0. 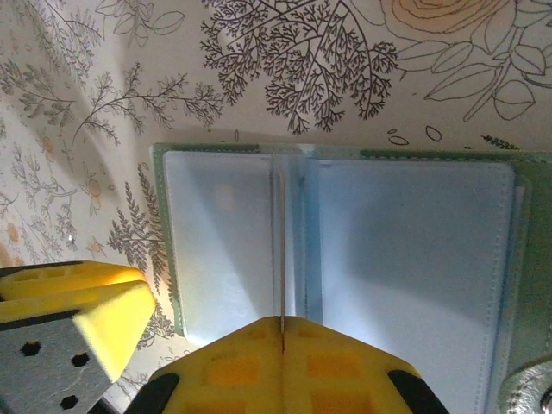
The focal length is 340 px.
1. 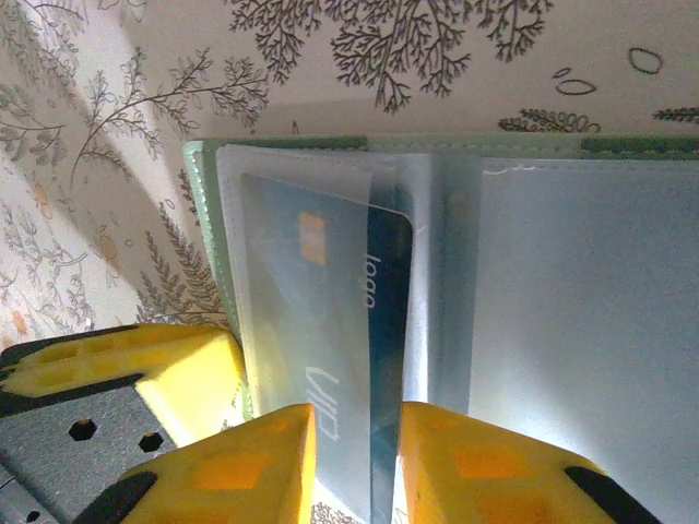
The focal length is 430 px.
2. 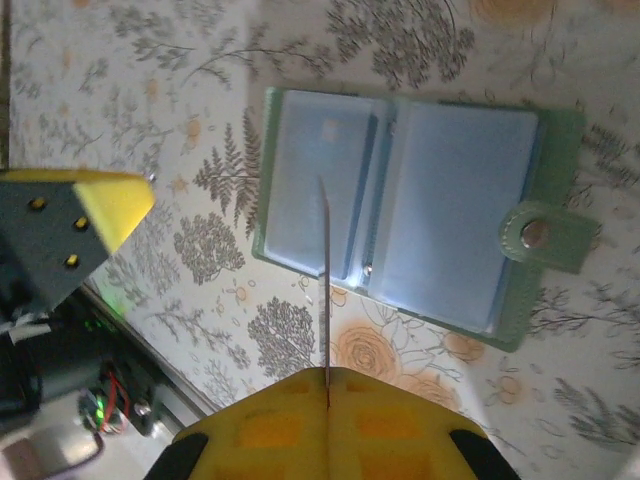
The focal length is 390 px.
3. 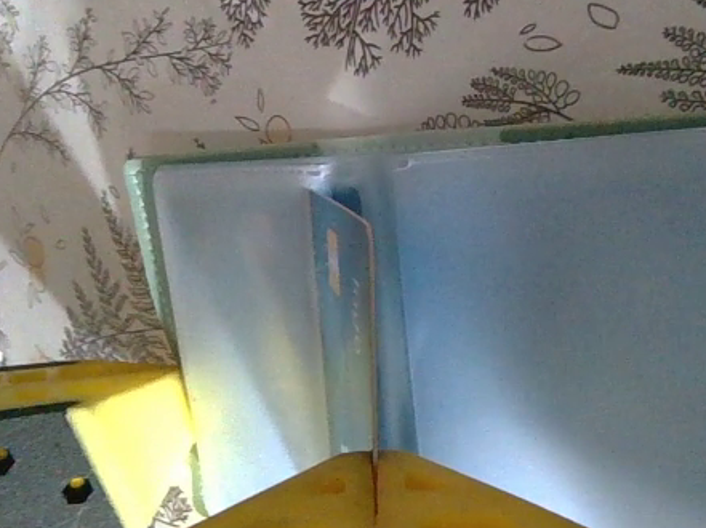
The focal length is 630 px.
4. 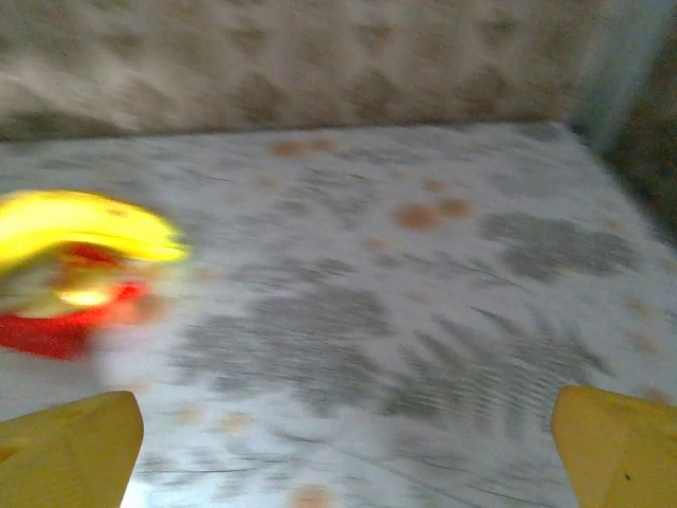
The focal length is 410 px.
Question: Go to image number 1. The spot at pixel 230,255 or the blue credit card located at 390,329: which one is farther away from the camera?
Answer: the spot at pixel 230,255

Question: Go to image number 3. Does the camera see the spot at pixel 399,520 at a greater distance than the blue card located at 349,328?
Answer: no

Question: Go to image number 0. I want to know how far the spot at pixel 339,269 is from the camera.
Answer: 11.7 centimetres

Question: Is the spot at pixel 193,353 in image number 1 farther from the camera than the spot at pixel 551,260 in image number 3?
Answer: yes

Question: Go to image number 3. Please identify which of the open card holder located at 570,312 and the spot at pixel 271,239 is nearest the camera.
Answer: the open card holder located at 570,312

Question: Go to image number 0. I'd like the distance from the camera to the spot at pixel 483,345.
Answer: 10.2 centimetres

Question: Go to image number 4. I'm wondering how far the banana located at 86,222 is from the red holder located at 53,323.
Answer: 8.5 centimetres

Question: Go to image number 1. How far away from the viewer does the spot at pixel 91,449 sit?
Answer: 10.9 centimetres

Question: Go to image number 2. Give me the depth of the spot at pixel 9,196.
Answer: 15.4 centimetres

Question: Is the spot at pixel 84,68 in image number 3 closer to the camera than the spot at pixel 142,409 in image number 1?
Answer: no

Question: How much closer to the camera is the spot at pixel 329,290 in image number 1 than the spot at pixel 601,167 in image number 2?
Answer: 4.8 centimetres

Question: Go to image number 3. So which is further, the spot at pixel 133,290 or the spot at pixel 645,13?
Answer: the spot at pixel 133,290

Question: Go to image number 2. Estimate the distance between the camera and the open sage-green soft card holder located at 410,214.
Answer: 18.1 centimetres

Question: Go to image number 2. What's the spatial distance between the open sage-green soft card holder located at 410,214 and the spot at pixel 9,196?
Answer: 16.8 centimetres

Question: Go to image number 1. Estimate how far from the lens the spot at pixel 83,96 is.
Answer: 16.1 centimetres

